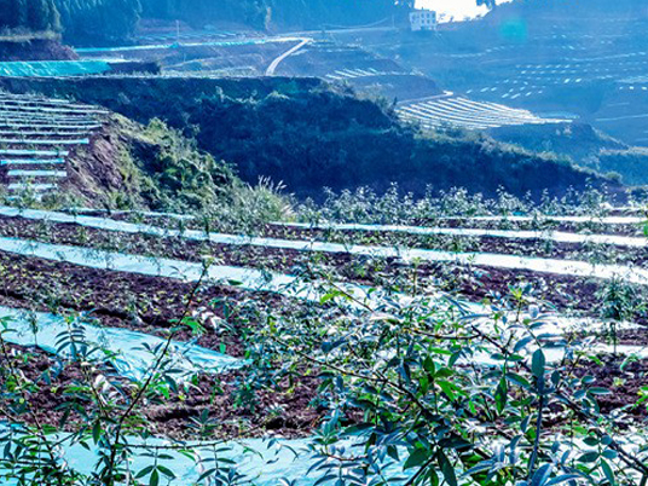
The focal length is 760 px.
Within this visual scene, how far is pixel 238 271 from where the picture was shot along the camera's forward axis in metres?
7.72

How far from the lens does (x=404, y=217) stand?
40.9 feet

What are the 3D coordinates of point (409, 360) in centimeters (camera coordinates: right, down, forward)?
(16, 22, 140)

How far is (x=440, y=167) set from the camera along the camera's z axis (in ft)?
96.1

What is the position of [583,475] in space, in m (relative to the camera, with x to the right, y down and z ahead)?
(0.47, 0.42, 1.34)

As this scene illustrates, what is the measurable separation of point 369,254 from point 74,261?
3.22 m

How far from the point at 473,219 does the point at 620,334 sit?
6.89m

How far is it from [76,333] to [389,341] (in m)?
1.11

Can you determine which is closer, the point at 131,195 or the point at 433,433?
the point at 433,433

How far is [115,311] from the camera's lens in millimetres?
6506

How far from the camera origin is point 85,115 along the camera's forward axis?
2520cm

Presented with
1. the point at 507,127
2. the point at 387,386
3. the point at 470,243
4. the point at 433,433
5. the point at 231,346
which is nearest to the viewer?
the point at 433,433

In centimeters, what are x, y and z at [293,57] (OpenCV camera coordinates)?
(-223, -1414, 5868)

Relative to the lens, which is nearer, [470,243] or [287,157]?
[470,243]

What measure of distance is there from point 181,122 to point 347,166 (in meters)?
6.55

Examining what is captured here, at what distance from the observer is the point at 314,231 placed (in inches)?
379

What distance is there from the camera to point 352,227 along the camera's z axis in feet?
33.9

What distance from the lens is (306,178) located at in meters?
30.1

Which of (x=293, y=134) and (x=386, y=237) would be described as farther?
(x=293, y=134)

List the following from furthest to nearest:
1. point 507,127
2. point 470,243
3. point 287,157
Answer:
point 507,127 > point 287,157 > point 470,243

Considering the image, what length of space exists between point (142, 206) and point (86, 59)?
2605 centimetres

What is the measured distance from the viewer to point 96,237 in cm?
1005

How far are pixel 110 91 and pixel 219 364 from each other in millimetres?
28168
